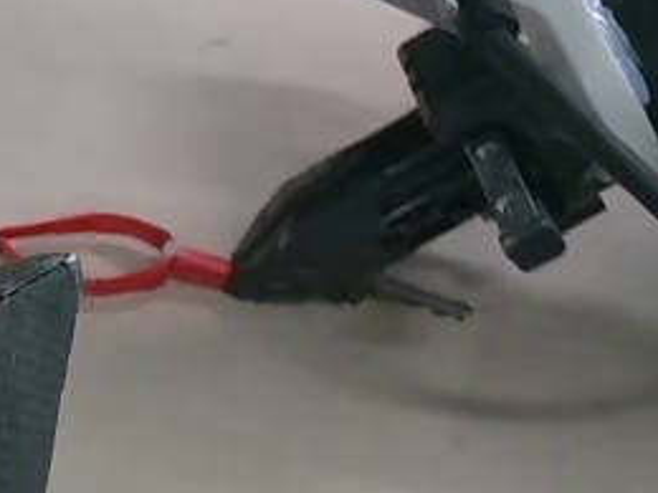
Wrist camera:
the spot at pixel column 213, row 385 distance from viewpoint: 26cm
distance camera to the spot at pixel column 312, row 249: 26cm
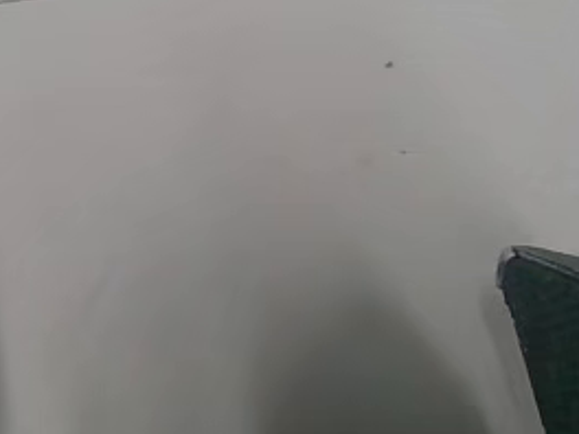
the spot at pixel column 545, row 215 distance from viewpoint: 13cm
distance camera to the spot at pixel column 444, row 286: 12cm
